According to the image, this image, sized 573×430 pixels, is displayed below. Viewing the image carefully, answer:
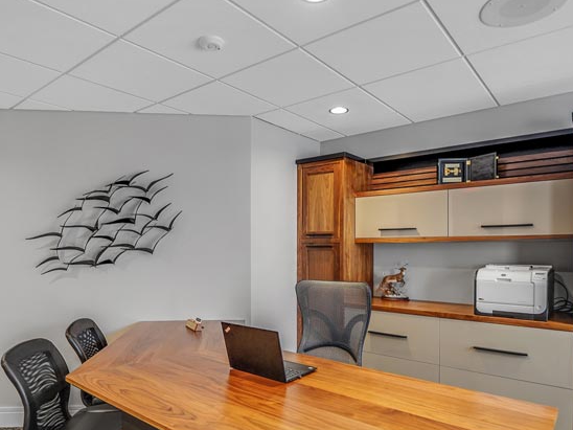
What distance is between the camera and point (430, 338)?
3138 millimetres

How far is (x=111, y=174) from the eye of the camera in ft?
11.6

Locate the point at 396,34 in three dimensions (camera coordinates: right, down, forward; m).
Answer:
(0.57, -0.92, 2.22)

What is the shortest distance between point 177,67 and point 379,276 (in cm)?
260

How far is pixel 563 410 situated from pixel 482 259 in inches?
49.4

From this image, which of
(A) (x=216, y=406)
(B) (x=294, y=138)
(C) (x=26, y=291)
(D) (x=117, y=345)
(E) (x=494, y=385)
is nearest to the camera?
(A) (x=216, y=406)

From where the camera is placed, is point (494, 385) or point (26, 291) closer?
point (494, 385)

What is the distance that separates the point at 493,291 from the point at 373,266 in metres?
1.30

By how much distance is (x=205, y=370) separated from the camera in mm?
1833

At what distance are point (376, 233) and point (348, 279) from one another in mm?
494

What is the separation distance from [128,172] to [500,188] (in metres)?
2.99

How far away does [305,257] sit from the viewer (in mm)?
4026

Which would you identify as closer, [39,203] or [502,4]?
[502,4]

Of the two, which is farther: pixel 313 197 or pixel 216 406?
pixel 313 197

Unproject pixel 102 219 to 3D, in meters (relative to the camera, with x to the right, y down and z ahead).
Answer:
(-1.55, 0.05, 3.47)

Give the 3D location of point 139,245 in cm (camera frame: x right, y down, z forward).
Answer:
(-126, 28, 350)

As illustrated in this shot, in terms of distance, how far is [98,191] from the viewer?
3.47 metres

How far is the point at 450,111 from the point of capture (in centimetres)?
348

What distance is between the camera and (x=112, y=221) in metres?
3.44

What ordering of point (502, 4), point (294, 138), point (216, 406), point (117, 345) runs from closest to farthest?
point (216, 406) → point (502, 4) → point (117, 345) → point (294, 138)

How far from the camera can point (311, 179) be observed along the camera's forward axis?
3.98 metres

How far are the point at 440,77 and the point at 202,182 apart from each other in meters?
2.02

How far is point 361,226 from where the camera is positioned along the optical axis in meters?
3.81
